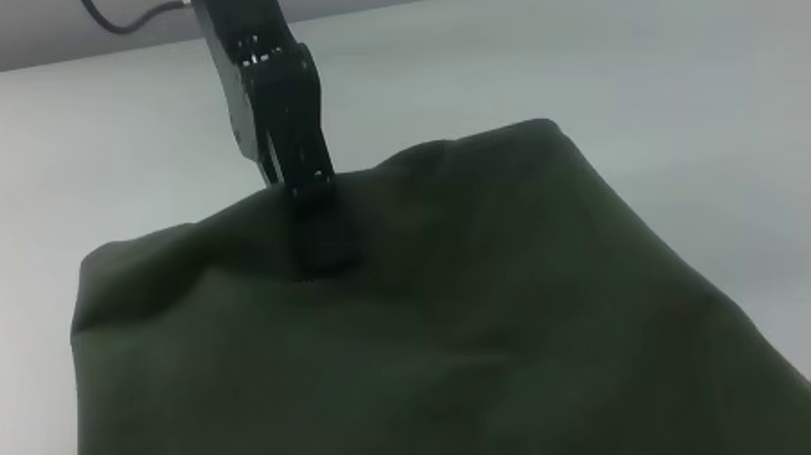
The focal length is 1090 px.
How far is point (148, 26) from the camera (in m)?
0.771
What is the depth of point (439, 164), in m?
0.495
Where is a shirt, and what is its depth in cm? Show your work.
Position in the image: (455, 410)
Edge pixels: (78, 381), (808, 381)
Size in pixels = 808 - 78 = 730 px
Actual size ≈ 25.2 cm
Distance = focal length × actual size / size in pixels = 1090 × 25.2 / 730 = 37.6 cm
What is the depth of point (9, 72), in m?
0.722
